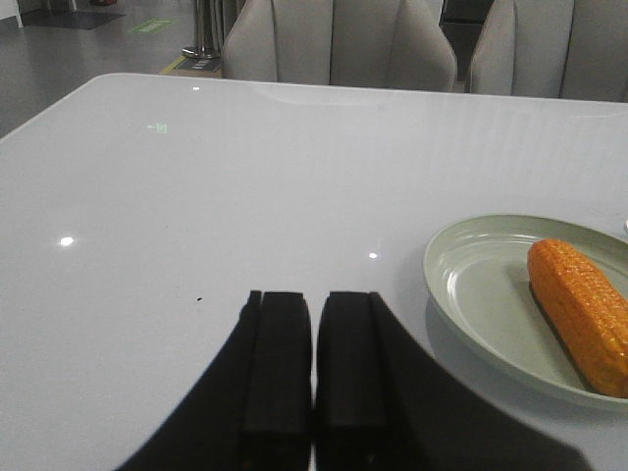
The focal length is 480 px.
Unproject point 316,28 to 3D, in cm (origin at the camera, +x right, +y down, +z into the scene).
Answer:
(0.3, -41.0, 107.3)

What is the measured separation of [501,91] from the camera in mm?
1073

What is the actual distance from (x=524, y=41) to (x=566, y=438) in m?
0.999

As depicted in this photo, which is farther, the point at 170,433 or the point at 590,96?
the point at 590,96

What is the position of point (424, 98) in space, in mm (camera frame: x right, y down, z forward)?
(184, -193, 810)

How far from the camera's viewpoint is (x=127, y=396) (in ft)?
0.929

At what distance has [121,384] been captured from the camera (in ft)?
0.955

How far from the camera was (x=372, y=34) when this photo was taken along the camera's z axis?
3.495ft

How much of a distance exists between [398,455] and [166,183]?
18.68 inches

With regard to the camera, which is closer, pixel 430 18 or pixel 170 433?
pixel 170 433

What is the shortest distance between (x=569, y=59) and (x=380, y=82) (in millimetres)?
434

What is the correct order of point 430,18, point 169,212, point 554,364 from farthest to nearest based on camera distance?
point 430,18 > point 169,212 > point 554,364

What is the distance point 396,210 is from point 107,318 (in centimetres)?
28.0

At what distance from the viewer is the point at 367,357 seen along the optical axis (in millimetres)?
91

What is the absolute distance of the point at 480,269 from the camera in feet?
1.284

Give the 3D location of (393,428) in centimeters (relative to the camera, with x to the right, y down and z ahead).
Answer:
(1.2, 3.3, 7.4)

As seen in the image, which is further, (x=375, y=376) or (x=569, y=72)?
(x=569, y=72)

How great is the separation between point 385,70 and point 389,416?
1068 millimetres

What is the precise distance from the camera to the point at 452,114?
0.744 m

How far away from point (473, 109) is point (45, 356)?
2.230 ft

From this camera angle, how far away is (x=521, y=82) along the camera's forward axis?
3.597ft

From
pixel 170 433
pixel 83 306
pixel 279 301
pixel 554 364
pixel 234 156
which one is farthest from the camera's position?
pixel 234 156

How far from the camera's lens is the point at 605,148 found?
0.650 metres
